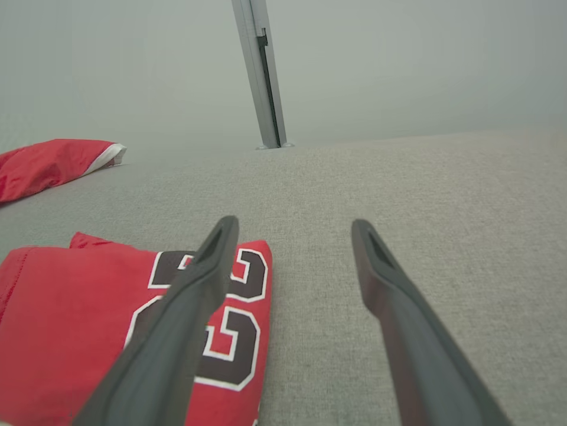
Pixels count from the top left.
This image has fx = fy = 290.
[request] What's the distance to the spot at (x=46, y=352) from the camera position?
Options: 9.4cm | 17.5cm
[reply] 17.5cm
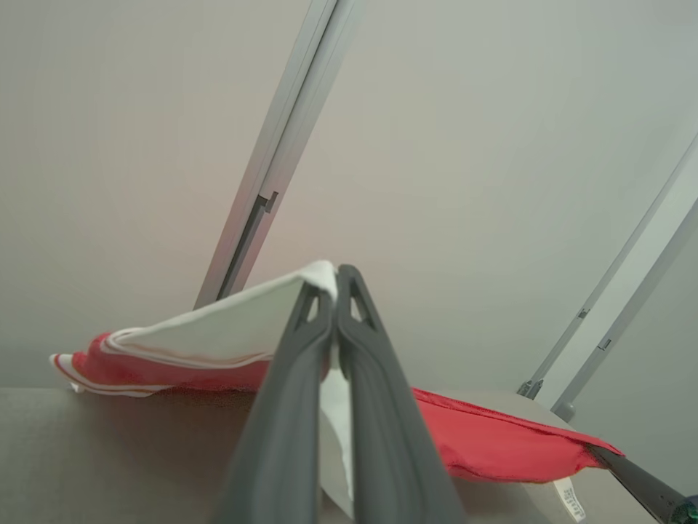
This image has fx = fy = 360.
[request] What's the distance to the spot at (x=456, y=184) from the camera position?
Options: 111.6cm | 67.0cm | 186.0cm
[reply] 67.0cm
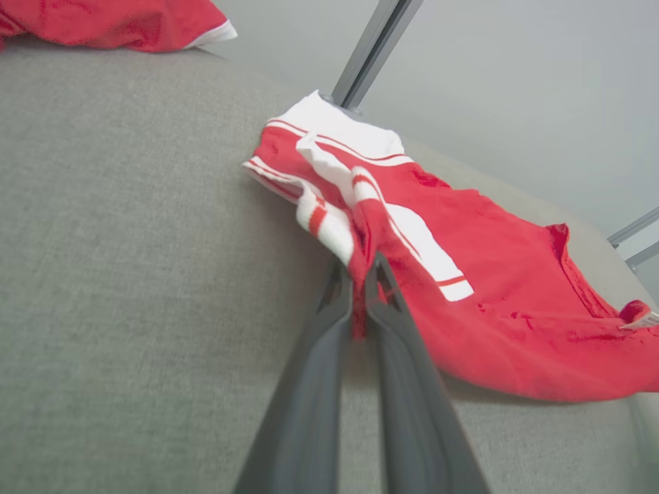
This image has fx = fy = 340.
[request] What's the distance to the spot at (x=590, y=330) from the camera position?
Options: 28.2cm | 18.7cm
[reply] 28.2cm
